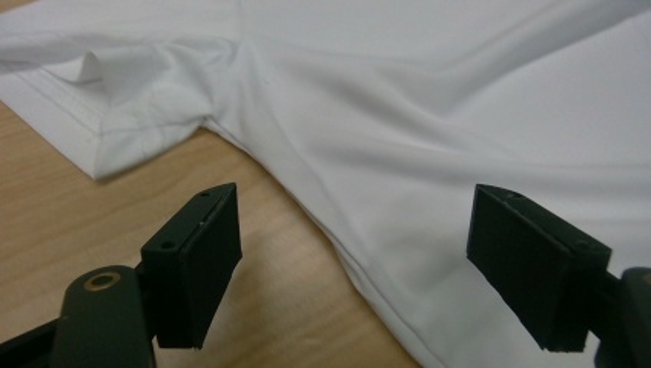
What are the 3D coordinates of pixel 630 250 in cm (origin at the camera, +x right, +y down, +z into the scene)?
(12.2, 2.7, 13.3)

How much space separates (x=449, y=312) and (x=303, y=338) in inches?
2.13

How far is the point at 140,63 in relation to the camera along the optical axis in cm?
16.2

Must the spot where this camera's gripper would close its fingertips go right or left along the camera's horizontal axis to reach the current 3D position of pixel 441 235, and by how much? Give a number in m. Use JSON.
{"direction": "right", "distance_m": 0.037}

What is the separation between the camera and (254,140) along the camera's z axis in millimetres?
150

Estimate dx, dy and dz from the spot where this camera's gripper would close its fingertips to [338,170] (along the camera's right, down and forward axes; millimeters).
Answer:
(-4, -13, 31)

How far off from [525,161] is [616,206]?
40 millimetres

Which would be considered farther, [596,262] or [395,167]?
[395,167]

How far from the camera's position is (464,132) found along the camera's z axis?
0.511ft

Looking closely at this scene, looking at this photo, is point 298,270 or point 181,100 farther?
point 181,100

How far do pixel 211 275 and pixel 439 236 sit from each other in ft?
0.30

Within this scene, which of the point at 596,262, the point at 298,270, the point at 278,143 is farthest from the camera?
the point at 278,143

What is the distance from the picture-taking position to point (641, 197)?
14.2 centimetres

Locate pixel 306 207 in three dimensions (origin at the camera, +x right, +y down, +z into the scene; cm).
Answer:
(-0.8, 1.0, 13.7)

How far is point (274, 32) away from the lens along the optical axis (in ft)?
0.59

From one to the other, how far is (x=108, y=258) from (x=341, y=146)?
0.10 metres

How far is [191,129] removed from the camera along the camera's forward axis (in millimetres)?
153

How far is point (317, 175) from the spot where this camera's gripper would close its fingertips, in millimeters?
35

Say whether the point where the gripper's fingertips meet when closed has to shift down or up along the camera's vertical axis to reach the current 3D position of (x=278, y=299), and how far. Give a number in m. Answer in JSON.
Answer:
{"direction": "down", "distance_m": 0.036}

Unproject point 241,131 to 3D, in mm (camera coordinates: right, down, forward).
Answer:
(-38, -24, 153)

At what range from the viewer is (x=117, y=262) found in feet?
0.42

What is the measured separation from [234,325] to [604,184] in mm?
164

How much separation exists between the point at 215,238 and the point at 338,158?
7.7cm

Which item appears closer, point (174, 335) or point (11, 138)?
point (174, 335)

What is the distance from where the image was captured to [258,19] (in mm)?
185

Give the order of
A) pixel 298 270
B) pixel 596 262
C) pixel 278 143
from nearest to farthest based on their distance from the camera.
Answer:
1. pixel 596 262
2. pixel 298 270
3. pixel 278 143

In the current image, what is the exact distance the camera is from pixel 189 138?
6.06 inches
